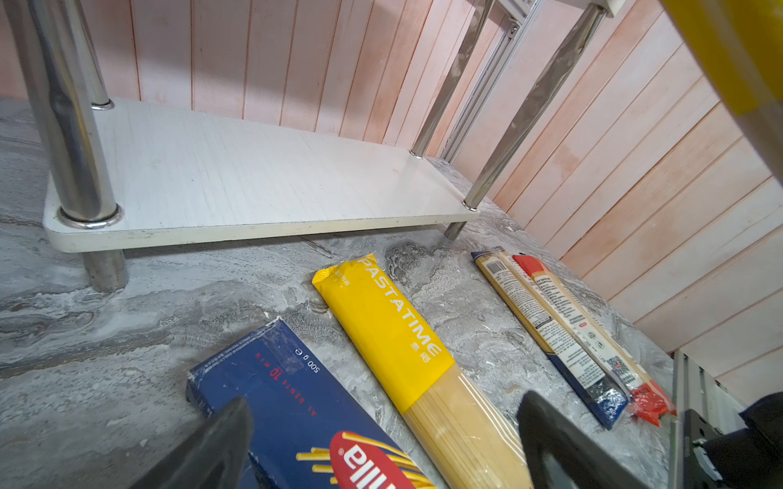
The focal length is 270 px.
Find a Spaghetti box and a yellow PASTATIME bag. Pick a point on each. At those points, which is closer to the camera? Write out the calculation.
Spaghetti box: at (319, 443), depth ≈ 16.8 cm
Yellow PASTATIME bag: at (398, 343), depth ≈ 26.0 cm
Comparison: 16.8 < 26.0
Closer: Spaghetti box
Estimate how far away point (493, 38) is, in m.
0.72
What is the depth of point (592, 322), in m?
0.45
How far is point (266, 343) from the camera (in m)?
0.20
